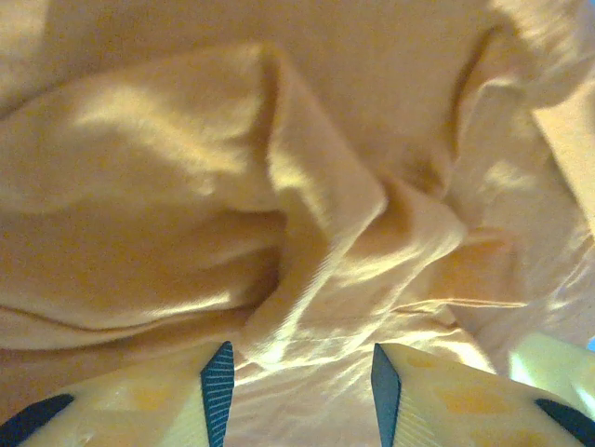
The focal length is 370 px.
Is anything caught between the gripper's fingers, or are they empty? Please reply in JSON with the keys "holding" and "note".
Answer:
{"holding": null, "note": "The fingers are open with nothing gripped between them."}
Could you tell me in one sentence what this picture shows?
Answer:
An open two-fingered gripper with dark ridged tips is positioned over a rumpled, orange-tan piece of fabric that fills most of the view.
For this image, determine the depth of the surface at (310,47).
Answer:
0.099 m from the camera.
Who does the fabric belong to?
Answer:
The photo can't tell me who owns it.
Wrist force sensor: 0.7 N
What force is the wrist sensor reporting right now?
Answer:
The wrist sensor is reporting 0.7 N.
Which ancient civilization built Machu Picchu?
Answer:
Machu Picchu was built by the Inca in the 15th century.
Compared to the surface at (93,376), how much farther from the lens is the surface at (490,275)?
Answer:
The surface at (490,275) is farther by 0.054 m.
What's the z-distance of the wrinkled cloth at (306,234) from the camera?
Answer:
Roughly 0.095 m from the viewpoint.
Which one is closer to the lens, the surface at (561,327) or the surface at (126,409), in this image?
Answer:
The nearer one is the surface at (126,409).
